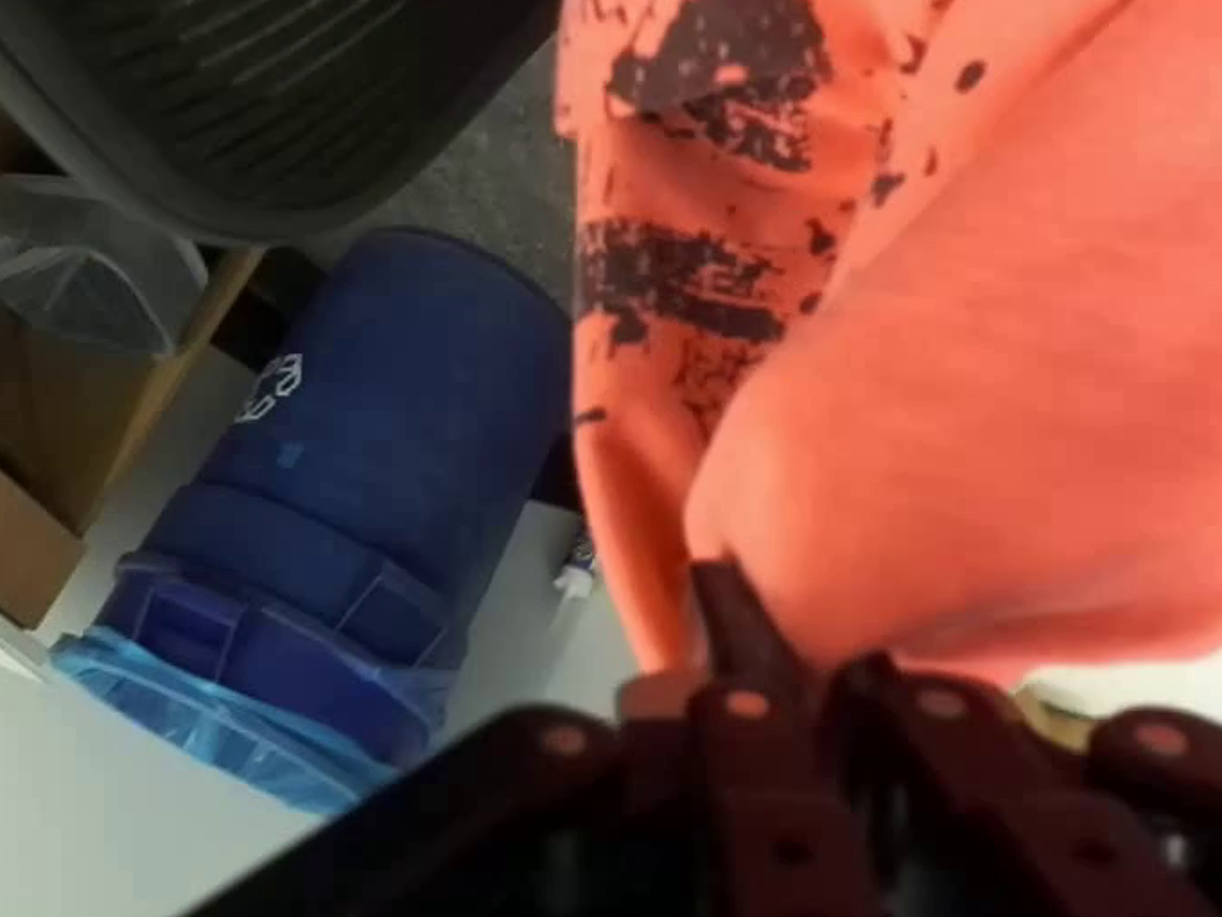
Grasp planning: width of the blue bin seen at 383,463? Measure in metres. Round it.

0.51m.

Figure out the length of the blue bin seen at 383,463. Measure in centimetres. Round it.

100cm.

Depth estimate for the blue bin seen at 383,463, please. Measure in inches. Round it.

83in.

